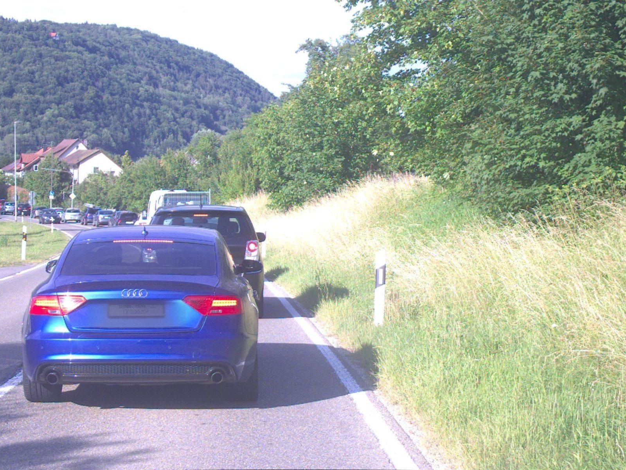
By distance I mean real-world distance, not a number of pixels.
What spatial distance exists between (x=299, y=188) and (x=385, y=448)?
62934 millimetres

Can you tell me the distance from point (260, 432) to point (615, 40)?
605 inches

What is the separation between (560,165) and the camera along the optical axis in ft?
78.1

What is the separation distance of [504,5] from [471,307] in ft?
36.1

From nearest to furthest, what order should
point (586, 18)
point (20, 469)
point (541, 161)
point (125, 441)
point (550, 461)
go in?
point (550, 461)
point (20, 469)
point (125, 441)
point (586, 18)
point (541, 161)

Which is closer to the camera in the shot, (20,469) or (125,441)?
(20,469)

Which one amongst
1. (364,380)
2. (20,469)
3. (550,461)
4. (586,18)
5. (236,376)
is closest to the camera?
(550,461)

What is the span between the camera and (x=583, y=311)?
516 inches

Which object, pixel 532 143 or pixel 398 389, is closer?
pixel 398 389

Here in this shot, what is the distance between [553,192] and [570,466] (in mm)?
17404

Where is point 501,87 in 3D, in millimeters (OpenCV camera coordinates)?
(3728, -2885, 26554)

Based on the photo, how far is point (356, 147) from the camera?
6452 centimetres

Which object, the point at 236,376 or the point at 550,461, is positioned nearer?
the point at 550,461

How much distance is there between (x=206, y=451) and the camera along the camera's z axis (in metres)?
8.49

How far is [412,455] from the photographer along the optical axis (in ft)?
27.8

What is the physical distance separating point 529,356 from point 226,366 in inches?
112

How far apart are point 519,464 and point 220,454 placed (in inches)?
77.4

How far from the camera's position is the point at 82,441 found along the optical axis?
9.26m

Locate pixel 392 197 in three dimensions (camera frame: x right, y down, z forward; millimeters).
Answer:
(3008, -1411, 50894)

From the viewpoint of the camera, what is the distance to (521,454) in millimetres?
7556

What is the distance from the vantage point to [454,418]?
9012 mm

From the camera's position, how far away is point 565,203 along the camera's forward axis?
1973 centimetres

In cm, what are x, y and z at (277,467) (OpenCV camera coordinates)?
(-21, 136, 794)
